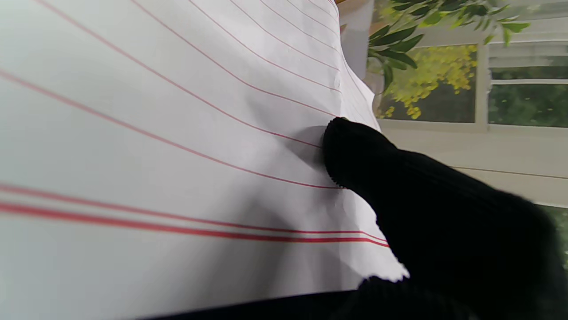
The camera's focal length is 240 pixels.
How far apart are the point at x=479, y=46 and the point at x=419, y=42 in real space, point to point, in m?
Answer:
0.107 metres
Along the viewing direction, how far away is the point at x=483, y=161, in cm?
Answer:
43.1 centimetres
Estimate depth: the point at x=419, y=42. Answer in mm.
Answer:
505 millimetres
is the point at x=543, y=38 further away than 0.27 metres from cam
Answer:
yes
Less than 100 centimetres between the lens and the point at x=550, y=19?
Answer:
yes
